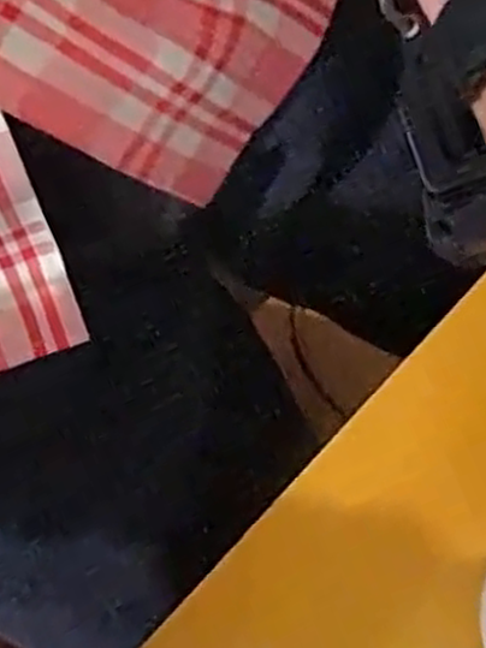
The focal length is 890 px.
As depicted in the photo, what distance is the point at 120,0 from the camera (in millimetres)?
276

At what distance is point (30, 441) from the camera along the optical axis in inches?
12.90

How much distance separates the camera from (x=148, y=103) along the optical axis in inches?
11.71

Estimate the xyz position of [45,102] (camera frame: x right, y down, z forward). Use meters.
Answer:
(-0.059, -0.067, 0.272)

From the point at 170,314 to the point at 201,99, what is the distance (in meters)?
0.085

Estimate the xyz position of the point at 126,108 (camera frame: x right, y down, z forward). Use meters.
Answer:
(-0.038, -0.071, 0.293)

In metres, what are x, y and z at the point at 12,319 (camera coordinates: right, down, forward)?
(-0.081, -0.002, 0.323)

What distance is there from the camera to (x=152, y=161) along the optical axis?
31.5 cm

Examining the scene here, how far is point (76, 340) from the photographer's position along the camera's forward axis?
1.076 ft

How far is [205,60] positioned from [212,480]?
0.155 meters

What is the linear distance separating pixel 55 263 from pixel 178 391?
68 millimetres

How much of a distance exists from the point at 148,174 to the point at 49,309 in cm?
6.0

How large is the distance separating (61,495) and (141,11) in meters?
0.170

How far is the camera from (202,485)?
34.0 centimetres

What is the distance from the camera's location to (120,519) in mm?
329

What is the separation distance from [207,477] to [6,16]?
17.8 centimetres

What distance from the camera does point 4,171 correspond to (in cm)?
27.9

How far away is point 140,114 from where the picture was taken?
0.979 feet
